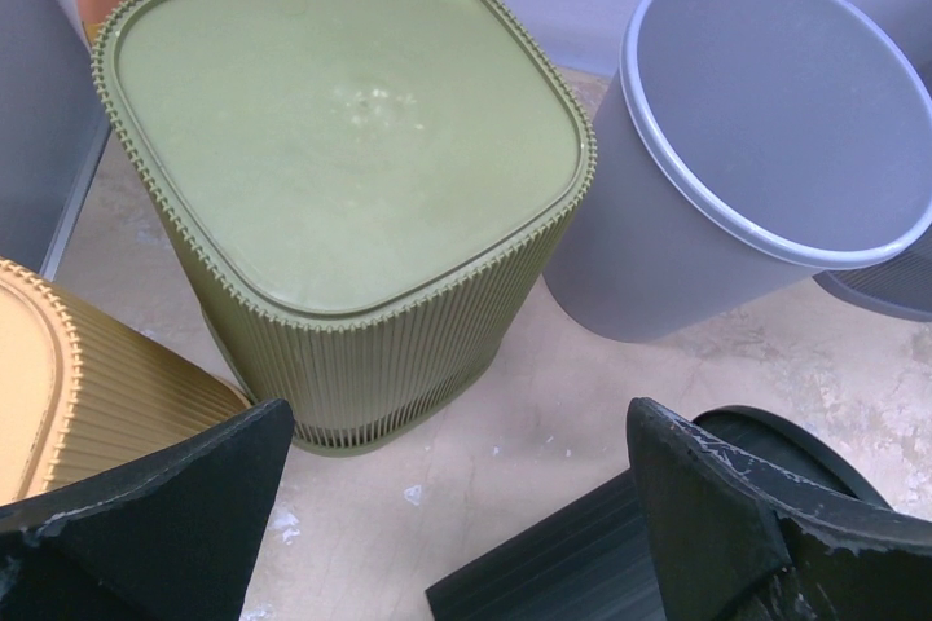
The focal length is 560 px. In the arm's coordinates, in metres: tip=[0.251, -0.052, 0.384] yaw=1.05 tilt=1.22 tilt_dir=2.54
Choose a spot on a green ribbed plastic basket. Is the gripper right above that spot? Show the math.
Green ribbed plastic basket: pixel (354, 135)
Spot straight below the gripper: (382, 495)
Offset right in the image ≈ -0.040 m
Offset up in the image ≈ 0.138 m
Image right, in the arm's axes = (cos(yaw), sin(yaw)) = (cos(1.05), sin(1.05)) = (0.498, 0.867)
Image up, in the arm's axes = (-sin(yaw), cos(yaw)) = (-0.867, 0.498)
Move = offset right × image right + offset up × image up = -0.040 × (0.498, 0.867) + 0.138 × (-0.867, 0.498) = (-0.140, 0.034) m
New position = tip + move = (0.251, -0.052) + (-0.140, 0.034) = (0.111, -0.018) m
Distance to move = √((-0.140)² + 0.034²) = 0.144 m
Lined up (within 0.02 m)? 0.144 ≥ 0.02, so no
